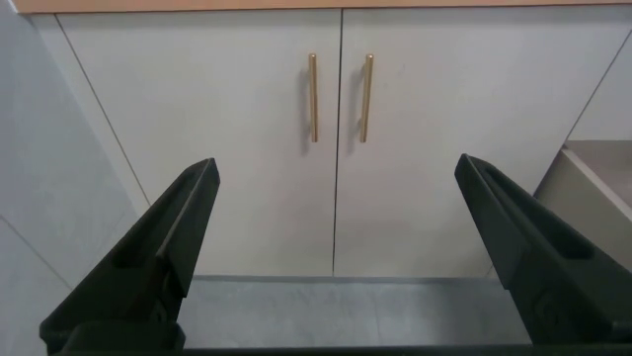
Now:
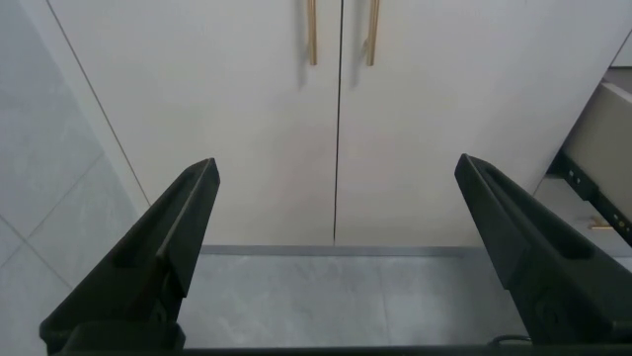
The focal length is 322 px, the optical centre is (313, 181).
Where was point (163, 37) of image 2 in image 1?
[186, 116]
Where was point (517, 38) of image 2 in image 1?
[488, 118]
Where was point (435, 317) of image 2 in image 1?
[424, 341]
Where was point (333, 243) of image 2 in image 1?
[332, 274]
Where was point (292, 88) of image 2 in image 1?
[296, 154]
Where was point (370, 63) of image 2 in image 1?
[363, 139]
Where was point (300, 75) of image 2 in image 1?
[303, 145]
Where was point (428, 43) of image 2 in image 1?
[412, 121]
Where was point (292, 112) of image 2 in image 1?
[296, 172]
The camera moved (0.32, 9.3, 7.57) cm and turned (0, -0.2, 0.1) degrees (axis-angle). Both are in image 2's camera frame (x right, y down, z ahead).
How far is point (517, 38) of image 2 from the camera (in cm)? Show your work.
Match in image 1: (488, 118)
Lens distortion: small
Without the rotation = (488, 118) rotated by (0, 0.2, -0.1) degrees = (489, 118)
Shift in y = 118 - 38 = 80 px
Pixels from centre = 118 - 181 = -63 px
Depth = (focal length × move down - pixels from centre × move ahead) / shift = (322 × 9.3 - (-63) × 7.57) / 80 = (2994.6 - (-476.91)) / 80 = 3471.51 / 80 = 43.4 cm
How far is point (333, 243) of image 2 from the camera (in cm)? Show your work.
Match in image 1: (332, 274)
Lens distortion: small
Without the rotation = (332, 274) rotated by (0, 0.2, -0.1) degrees = (333, 274)
Shift in y = 274 - 243 = 31 px
Pixels from centre = 274 - 181 = 93 px
Depth = (focal length × move down - pixels from centre × move ahead) / shift = (322 × 9.3 - 93 × 7.57) / 31 = (2994.6 - 704.01) / 31 = 2290.59 / 31 = 73.9 cm
